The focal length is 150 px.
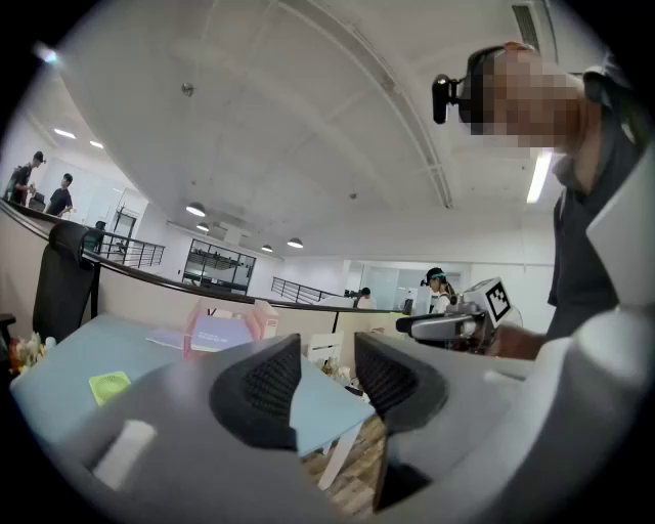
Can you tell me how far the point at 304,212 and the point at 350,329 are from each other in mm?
4121

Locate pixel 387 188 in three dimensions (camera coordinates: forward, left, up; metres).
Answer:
(3.214, -1.319, 1.609)

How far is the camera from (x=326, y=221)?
17.187 ft

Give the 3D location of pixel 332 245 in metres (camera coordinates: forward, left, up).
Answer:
(5.128, -0.086, 0.471)

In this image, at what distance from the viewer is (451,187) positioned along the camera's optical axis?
236.6 centimetres

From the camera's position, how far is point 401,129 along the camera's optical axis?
5.913ft

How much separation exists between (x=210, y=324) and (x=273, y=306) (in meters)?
0.639

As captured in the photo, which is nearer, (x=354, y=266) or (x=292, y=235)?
(x=354, y=266)

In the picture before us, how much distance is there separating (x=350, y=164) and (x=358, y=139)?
2.133ft

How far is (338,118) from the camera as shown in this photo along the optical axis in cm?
188.6

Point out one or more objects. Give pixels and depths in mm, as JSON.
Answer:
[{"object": "notebook", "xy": [217, 333], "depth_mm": 391}]

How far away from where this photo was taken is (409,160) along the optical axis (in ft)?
7.609

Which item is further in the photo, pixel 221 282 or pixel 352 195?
pixel 221 282

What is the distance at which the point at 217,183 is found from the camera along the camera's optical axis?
11.736 ft

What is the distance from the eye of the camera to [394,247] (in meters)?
3.672

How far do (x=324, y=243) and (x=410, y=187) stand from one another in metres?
3.262

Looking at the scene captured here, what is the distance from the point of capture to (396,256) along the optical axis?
3.595m

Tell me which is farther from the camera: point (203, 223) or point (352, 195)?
point (203, 223)
